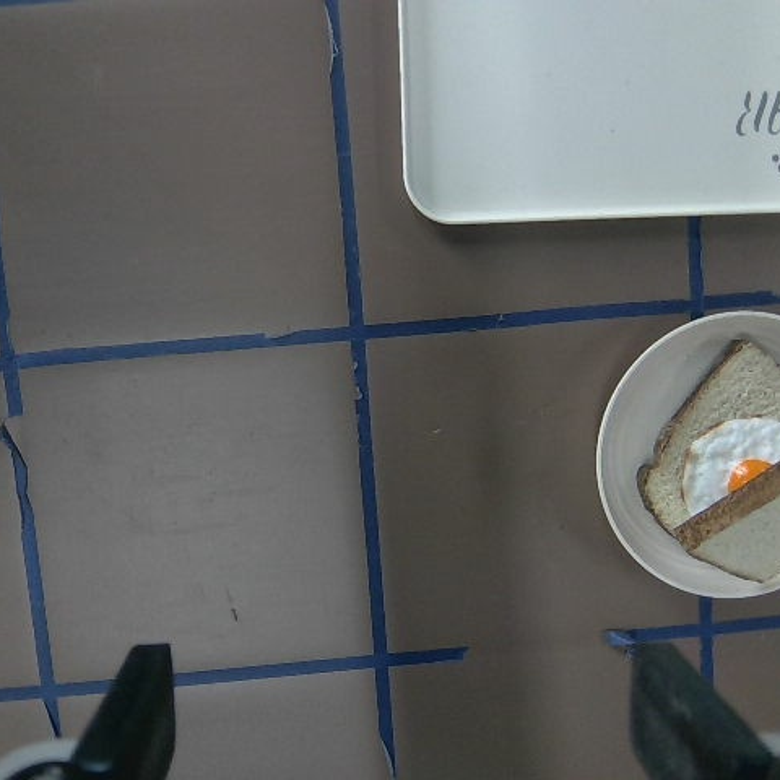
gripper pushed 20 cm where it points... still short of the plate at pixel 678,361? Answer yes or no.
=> Yes
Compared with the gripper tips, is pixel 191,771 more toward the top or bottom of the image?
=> Pixel 191,771 is nearer the bottom of the image than the gripper tips.
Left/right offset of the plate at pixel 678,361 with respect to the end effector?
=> It comes to 22.1 cm to the right.
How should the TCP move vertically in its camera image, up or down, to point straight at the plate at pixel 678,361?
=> Up, as the camera sees it.
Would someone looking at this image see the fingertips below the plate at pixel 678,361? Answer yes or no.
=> Yes.
